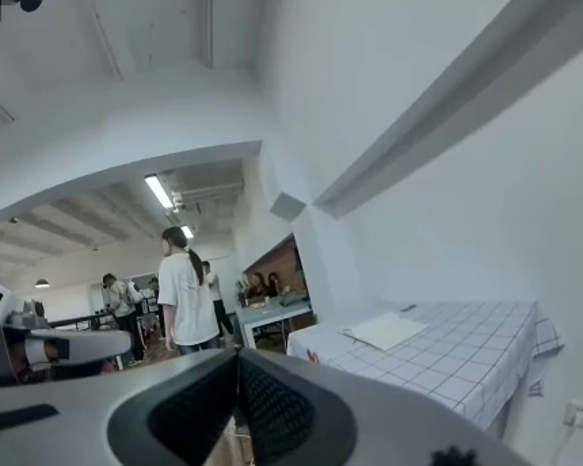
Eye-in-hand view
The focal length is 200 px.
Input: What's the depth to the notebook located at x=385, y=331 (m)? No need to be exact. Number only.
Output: 0.7
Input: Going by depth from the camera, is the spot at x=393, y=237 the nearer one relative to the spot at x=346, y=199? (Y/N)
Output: Y
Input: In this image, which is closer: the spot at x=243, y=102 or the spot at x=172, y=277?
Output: spot at x=172, y=277
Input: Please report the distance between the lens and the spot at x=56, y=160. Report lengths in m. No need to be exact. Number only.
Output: 1.0
